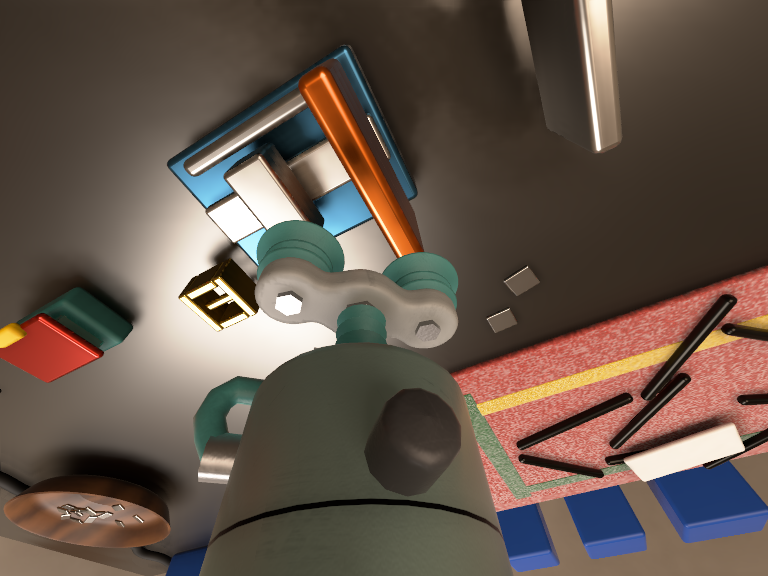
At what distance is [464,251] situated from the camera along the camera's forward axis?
11.62 inches

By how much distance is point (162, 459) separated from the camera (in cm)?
49.3

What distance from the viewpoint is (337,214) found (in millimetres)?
243

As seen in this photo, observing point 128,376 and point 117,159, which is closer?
point 117,159

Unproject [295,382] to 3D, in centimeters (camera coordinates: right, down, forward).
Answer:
(-1.7, 1.8, 6.3)

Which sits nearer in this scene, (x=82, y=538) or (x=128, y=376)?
(x=128, y=376)

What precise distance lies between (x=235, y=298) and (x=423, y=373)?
235 millimetres

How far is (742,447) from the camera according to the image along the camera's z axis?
18.33 inches

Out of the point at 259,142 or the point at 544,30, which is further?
the point at 259,142

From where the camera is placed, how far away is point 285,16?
0.20 metres

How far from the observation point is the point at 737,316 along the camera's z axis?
0.34 metres

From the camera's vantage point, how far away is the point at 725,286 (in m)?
0.32

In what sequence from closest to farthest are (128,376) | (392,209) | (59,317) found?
(392,209), (59,317), (128,376)

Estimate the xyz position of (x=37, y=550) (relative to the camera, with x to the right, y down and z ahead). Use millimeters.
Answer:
(-1589, 1204, 1538)

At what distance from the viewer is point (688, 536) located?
2.763ft

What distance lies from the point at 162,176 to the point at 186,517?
662 mm

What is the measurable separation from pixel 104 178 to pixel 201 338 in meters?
0.17

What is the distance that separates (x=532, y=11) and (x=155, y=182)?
264 millimetres

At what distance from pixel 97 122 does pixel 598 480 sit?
77.6cm

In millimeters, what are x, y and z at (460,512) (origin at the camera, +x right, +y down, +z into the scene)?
(11, 33, 49)

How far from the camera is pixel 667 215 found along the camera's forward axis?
0.28 metres

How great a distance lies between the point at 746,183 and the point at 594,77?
0.758 ft

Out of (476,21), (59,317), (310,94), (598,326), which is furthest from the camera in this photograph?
(598,326)
